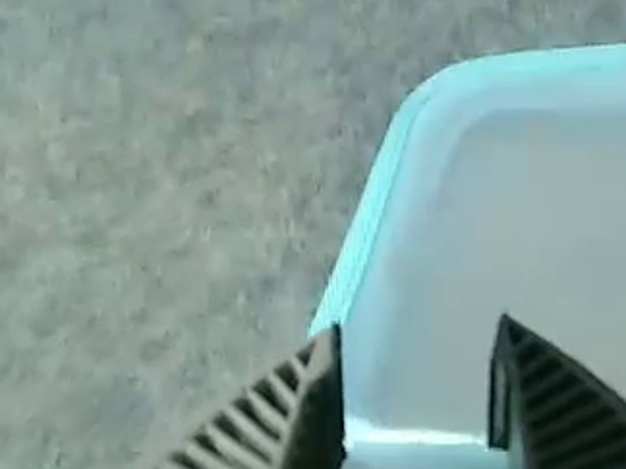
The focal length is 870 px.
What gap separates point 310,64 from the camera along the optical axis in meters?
0.29

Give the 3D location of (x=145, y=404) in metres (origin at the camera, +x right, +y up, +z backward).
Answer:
(-0.044, -0.045, -0.241)

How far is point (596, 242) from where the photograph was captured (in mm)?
187

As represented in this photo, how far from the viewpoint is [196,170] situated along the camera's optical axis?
276mm

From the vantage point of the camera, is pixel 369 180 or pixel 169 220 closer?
pixel 369 180

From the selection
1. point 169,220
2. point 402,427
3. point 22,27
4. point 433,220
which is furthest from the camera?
point 22,27

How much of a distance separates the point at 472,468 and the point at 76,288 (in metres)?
0.13

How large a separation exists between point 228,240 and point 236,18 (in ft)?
0.29

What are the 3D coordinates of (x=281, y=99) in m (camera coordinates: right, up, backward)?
(-0.010, 0.043, -0.282)

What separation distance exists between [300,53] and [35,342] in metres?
0.12

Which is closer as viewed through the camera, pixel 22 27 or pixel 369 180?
pixel 369 180

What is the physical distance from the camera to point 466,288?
19.4 cm

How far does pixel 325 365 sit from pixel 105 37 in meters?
0.24

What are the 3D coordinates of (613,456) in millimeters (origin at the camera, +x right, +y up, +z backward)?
(30, -23, -86)

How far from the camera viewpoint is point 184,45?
0.998 feet

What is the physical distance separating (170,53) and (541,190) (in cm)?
15.4

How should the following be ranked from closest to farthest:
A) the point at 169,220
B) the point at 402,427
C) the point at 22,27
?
the point at 402,427 < the point at 169,220 < the point at 22,27

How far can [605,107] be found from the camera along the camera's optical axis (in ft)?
0.66

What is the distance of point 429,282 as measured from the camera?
7.81 inches

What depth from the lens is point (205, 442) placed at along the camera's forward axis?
0.09 metres

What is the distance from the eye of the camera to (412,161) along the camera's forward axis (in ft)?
0.70

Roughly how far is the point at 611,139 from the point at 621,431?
0.401ft
